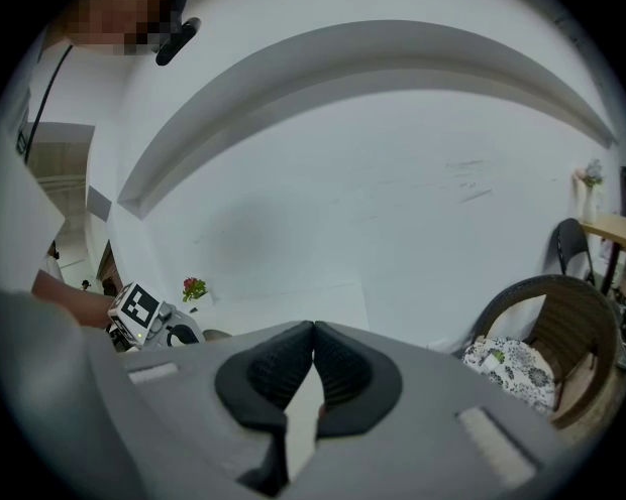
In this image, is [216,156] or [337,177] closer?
[337,177]

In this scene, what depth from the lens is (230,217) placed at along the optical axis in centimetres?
52.1

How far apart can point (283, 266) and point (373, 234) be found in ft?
1.028

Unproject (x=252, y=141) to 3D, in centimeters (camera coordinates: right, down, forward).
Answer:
(-20.8, -37.3, 43.6)

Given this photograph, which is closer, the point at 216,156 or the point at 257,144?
the point at 257,144

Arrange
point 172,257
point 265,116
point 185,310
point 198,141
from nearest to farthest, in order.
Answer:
point 265,116, point 198,141, point 185,310, point 172,257

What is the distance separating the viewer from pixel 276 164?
0.442m

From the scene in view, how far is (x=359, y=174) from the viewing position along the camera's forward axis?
40.0cm

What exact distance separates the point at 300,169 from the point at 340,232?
0.751ft

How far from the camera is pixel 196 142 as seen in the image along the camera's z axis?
478mm

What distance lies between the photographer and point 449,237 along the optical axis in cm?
38.3

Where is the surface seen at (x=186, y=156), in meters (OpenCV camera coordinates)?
(-0.579, -0.421, 0.505)

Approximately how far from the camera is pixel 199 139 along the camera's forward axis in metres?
0.471

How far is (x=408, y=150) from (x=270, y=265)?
58.1cm

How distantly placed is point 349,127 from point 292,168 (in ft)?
0.709

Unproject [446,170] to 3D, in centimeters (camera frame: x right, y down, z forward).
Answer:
(40.3, -23.6, 33.7)

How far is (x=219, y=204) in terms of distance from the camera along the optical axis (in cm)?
51.9

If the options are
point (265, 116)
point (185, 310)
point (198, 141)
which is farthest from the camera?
point (185, 310)

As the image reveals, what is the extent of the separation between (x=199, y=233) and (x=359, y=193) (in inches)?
26.01

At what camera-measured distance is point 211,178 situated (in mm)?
502

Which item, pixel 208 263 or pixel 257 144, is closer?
pixel 257 144

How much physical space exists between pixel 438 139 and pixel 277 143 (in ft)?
1.669

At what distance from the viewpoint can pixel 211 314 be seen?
52.1 centimetres
